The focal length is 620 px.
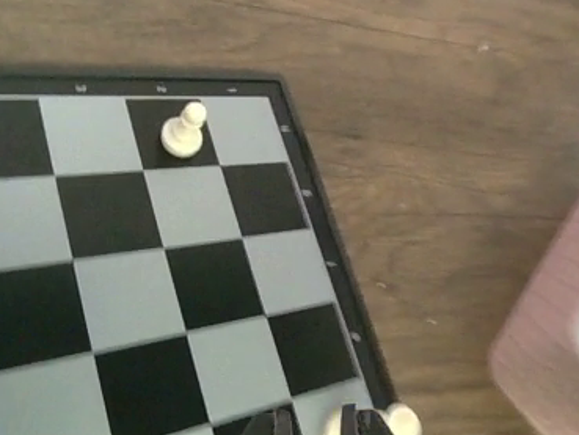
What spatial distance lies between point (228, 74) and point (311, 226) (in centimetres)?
7.6

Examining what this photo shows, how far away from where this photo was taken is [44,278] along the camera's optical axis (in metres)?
0.199

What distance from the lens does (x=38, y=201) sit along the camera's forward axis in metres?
0.209

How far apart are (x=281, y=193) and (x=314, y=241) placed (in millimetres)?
24

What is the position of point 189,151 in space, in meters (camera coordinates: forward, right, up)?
(0.240, -0.039, 0.025)

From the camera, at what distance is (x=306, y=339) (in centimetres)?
23.3

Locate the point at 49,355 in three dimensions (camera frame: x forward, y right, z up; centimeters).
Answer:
(19.0, -7.3, -4.2)

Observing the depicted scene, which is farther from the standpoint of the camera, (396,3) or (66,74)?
(396,3)

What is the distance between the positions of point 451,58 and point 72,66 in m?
0.231

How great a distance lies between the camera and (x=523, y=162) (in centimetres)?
37.3

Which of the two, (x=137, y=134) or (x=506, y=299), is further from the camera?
(x=506, y=299)

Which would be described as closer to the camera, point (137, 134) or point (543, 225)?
point (137, 134)

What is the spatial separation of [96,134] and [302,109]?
111 millimetres

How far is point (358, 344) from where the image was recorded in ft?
0.797

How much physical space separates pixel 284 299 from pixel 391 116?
0.142 m

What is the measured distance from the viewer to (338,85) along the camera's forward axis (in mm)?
325

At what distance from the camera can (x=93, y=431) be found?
0.611 ft

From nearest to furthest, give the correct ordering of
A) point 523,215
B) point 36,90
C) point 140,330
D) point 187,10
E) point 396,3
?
point 140,330
point 36,90
point 187,10
point 523,215
point 396,3

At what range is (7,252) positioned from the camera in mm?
197

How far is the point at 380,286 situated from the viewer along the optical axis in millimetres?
281

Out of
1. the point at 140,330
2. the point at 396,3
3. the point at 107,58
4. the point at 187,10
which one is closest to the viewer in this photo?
the point at 140,330

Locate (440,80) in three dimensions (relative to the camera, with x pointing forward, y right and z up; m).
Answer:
(0.368, 0.091, 0.082)

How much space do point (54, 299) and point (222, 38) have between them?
0.520 ft
